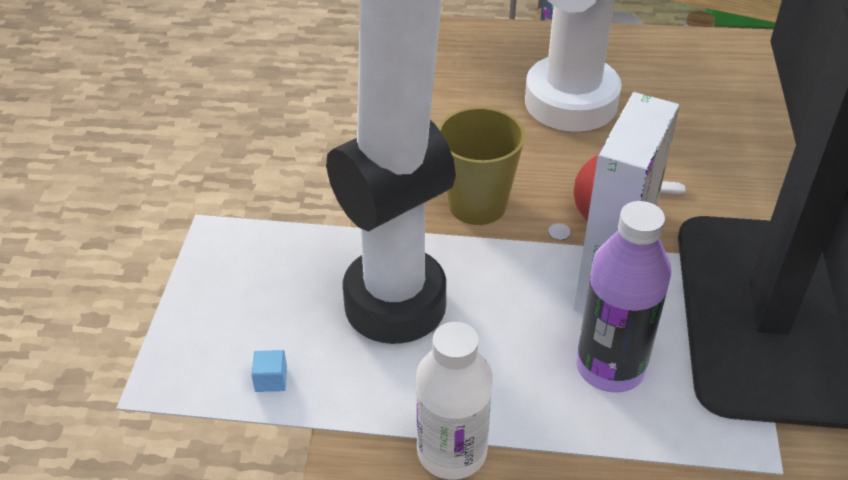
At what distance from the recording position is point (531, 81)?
101.3cm

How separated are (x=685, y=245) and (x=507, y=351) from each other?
198mm

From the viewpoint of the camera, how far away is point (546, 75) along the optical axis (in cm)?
102.0

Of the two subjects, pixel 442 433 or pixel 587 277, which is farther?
pixel 587 277

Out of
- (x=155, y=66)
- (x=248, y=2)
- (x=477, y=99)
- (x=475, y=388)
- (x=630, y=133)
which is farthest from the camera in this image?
(x=248, y=2)

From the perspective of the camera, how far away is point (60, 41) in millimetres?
2230

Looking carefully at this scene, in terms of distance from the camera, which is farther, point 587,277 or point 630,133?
point 587,277

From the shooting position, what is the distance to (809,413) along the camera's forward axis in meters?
0.750

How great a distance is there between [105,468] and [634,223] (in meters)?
1.042

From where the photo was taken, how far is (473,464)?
71.7 cm

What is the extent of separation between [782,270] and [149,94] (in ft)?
5.308

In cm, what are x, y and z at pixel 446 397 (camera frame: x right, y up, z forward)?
(1.5, -10.5, 65.7)

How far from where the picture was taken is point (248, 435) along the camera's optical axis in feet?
4.874

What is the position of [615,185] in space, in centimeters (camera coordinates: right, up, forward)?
(14.1, 4.0, 72.7)

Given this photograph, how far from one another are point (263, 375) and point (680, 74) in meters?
0.588

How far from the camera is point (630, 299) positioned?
0.700 m

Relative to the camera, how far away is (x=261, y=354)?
77.4cm
